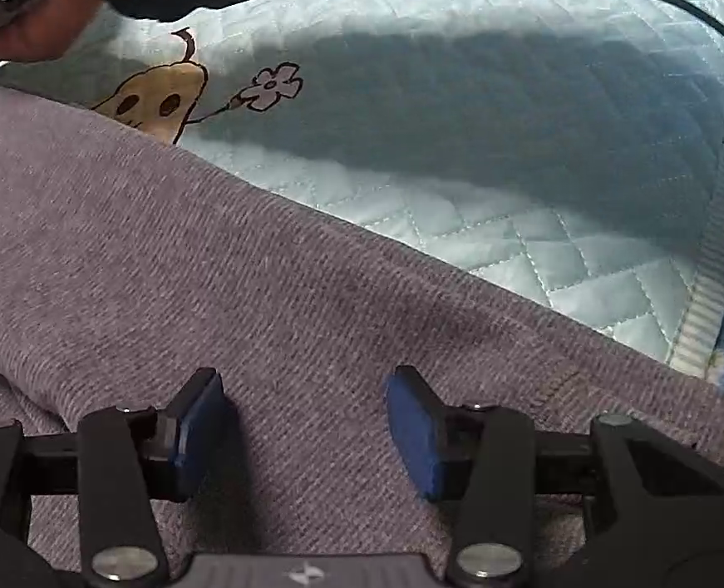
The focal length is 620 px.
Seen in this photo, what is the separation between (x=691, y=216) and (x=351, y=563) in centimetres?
18.7

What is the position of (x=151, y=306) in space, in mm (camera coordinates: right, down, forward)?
(-63, 4, 179)

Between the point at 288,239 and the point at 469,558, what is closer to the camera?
the point at 469,558

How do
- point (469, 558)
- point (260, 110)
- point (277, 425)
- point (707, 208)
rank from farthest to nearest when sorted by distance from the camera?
point (260, 110) > point (707, 208) > point (277, 425) > point (469, 558)

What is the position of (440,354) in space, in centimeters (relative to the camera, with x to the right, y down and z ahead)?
(2.1, 1.6, 16.6)

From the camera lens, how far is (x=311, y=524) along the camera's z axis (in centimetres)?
14.9

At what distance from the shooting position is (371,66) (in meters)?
0.277

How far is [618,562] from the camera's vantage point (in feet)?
0.215

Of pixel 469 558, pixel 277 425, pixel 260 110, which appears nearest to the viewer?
pixel 469 558

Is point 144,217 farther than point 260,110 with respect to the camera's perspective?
No

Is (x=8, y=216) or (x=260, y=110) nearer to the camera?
(x=8, y=216)

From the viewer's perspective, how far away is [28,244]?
19.6 centimetres

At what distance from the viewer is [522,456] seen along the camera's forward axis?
0.091 m

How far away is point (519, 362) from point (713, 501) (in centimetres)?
8.9

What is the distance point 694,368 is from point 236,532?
13.9 cm

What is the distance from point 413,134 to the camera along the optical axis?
9.73 inches

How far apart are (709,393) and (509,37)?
19.6 cm

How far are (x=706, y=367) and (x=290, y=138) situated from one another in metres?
0.187

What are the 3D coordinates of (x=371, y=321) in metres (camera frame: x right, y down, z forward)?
(0.002, 0.007, 0.169)

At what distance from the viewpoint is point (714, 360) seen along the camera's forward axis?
0.570ft

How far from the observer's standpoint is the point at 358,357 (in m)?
0.167

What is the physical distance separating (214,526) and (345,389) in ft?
0.165

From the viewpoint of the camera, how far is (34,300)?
18.6cm
